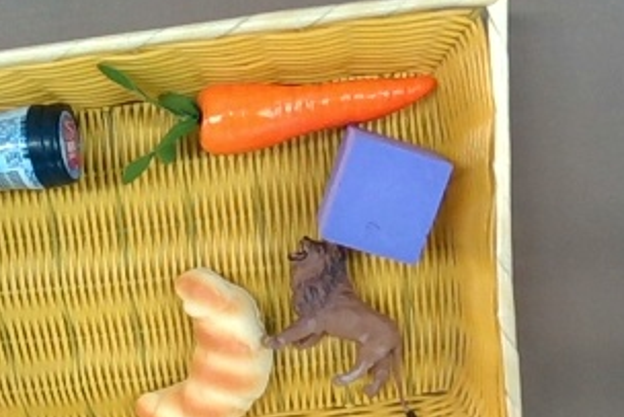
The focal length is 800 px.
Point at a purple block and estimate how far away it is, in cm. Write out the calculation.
Location: (380, 202)
Edge pixels: (364, 252), (401, 143)
Apparent size = √((401 - 364)² + (252 - 143)²) = 115 px
Physical size ≈ 6.5 cm
Distance = focal length × physical size / apparent size = 800 × 6.5 / 115 = 45.2 cm
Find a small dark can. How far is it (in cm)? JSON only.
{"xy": [21, 146], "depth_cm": 44.6}
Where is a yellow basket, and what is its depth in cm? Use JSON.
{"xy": [21, 315], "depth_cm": 52.5}
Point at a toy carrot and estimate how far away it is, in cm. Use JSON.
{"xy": [239, 116], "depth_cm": 45.6}
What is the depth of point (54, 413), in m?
0.55
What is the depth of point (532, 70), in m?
0.49
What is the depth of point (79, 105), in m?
0.47
